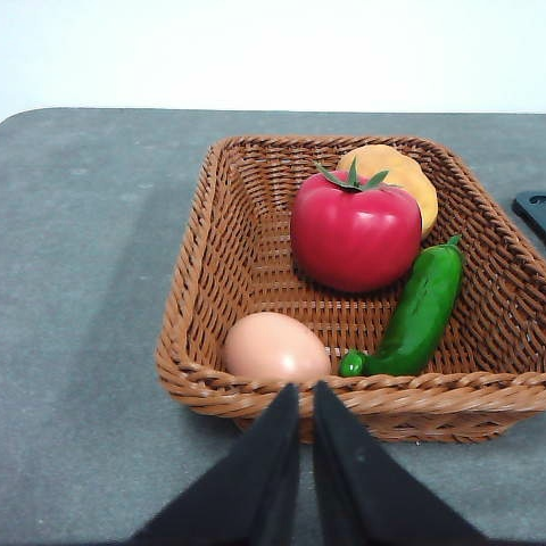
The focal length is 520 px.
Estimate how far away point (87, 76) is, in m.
0.66
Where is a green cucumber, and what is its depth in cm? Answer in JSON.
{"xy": [418, 308], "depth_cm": 28.8}
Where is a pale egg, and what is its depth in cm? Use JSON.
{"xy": [276, 347], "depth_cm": 24.7}
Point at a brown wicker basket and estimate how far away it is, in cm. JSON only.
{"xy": [197, 274], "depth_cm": 26.3}
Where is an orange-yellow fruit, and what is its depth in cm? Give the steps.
Pixel: (400, 175)
Opposite edges: (355, 149), (437, 212)
Apparent span = sqrt((437 - 355)^2 + (212 - 149)^2) = 103 px
Actual span ≈ 7.6 cm
Depth = focal length * actual span / apparent span = 520 * 7.6 / 103 = 38.4 cm
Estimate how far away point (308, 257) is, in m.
0.33
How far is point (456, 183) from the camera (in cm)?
36.7
